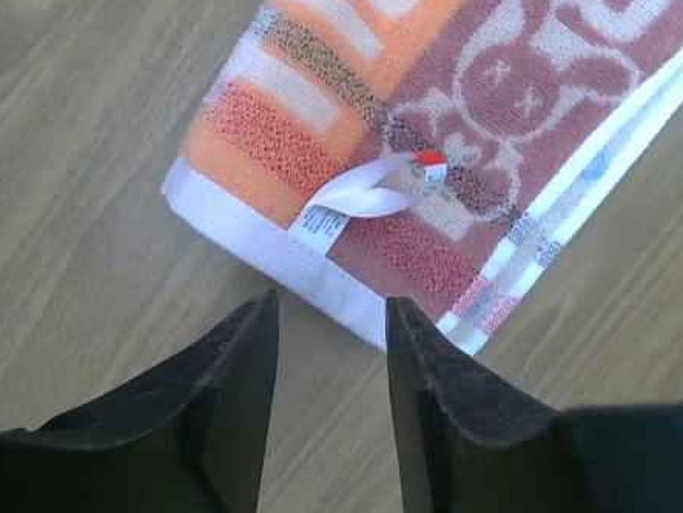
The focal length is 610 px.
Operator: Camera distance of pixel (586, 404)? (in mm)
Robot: 230 millimeters
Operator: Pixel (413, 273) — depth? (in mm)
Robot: 205 millimeters
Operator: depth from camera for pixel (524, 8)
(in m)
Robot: 0.190 meters
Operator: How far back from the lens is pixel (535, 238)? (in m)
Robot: 0.210 meters
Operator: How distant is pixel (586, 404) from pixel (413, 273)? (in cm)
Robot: 9.0 centimeters
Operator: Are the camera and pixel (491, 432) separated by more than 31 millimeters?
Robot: Yes
